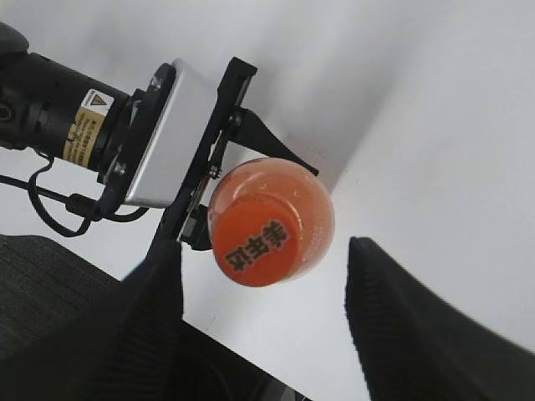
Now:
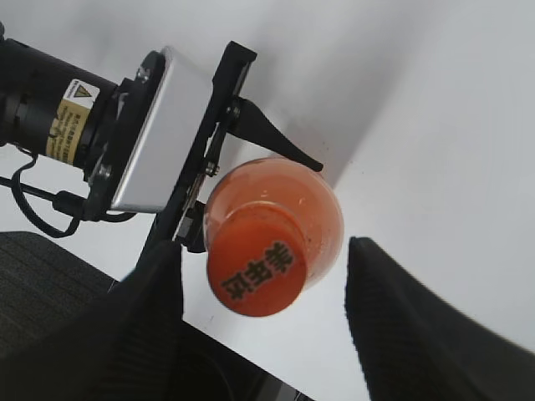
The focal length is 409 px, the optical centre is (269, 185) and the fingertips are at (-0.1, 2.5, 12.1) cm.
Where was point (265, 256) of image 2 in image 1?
[263, 233]
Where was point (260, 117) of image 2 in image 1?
[260, 125]
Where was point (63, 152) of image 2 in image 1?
[79, 155]
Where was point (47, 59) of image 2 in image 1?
[66, 71]
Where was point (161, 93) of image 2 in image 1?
[172, 100]
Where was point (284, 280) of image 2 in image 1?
[279, 253]
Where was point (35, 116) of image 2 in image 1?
[55, 122]
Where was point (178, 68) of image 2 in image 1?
[187, 79]
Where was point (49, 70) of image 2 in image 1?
[69, 81]
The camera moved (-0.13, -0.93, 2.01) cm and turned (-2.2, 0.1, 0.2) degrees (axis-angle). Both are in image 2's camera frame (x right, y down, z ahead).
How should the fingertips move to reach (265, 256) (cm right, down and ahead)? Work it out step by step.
Same point in image 1: (263, 233)
Lens distortion: small
With the camera's turn undone = (263, 233) rotated by (2.2, -0.1, -0.2) degrees = (262, 217)
Parallax in y = 217 − 256 = -39 px
Pixels from centre = 217 − 185 = 32 px
Depth = (focal length × move down − pixels from centre × move ahead) / parallax = (409 × (-0.93) − 32 × 2.01) / (-39) = (-380.37 − 64.32) / (-39) = -444.69 / (-39) = 11.4 cm
Right of the camera = (x − centre x) × depth / focal length = (265 − 269) × 11.4 / 409 = -0.1 cm
Down from the camera = (y − centre y) × depth / focal length = (256 − 185) × 11.4 / 409 = 2.0 cm
From the fingertips = (right, down, depth) − fingertips = (-0.1, 2.0, 11.4) − (-0.1, 2.5, 12.1) = (0.0, -0.5, -0.7) cm
Is that point where the fingertips would close? yes
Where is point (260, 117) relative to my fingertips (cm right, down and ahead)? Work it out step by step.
Same point in image 1: (260, 125)
Lens distortion: small
With the camera's turn undone = (260, 125) rotated by (2.2, -0.1, -0.2) degrees = (259, 109)
Parallax in y = 109 − 117 = -8 px, too small to triangulate
Depth by eye ≈ 26.2 cm
Right of the camera = (x − centre x) × depth / focal length = (260 − 269) × 26.2 / 409 = -0.6 cm
Down from the camera = (y − centre y) × depth / focal length = (117 − 185) × 26.2 / 409 = -4.4 cm
From the fingertips = (right, down, depth) − fingertips = (-0.6, -4.4, 26.2) − (-0.1, 2.5, 12.1) = (-0.5, -6.9, 14.1) cm
Is that point where the fingertips would close? no
